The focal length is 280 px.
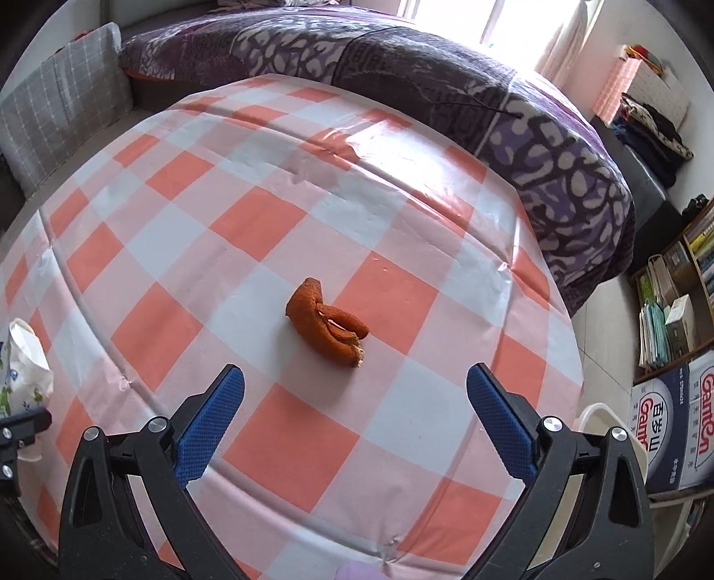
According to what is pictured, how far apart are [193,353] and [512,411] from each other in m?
0.164

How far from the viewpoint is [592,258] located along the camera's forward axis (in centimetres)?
29.8

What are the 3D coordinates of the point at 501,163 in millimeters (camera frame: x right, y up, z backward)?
(204, 180, -320)

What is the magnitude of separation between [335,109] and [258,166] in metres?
0.144

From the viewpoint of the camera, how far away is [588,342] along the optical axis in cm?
53.1

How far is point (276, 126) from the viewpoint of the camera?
0.787 feet

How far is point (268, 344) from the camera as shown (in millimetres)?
153

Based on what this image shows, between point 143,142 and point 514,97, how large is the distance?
19.74 inches

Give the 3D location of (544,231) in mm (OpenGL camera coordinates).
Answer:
(279, 89, -335)

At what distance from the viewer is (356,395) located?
0.149 meters

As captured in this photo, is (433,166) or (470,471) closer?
(470,471)

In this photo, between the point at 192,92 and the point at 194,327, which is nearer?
the point at 194,327

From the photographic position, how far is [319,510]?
4.45 inches

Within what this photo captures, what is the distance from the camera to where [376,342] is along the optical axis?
165 mm

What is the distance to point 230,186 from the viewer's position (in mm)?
203

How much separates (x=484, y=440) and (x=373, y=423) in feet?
0.248

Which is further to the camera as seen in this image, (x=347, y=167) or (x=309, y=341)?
(x=347, y=167)
